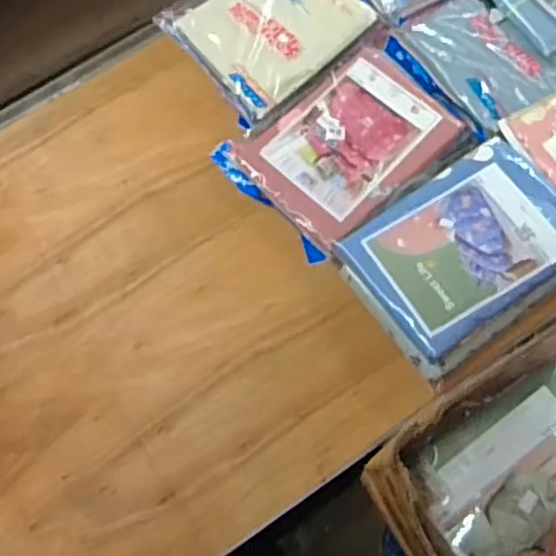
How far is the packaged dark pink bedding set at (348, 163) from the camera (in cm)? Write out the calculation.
Edge pixels: (273, 203), (422, 88)
Actual size ≈ 34.4 cm
Size in the image = √((422 - 273)² + (203 - 88)²) = 188 px
Focal length ≈ 670 px
Depth = focal length × actual size / size in the image = 670 × 34.4 / 188 = 122.6 cm
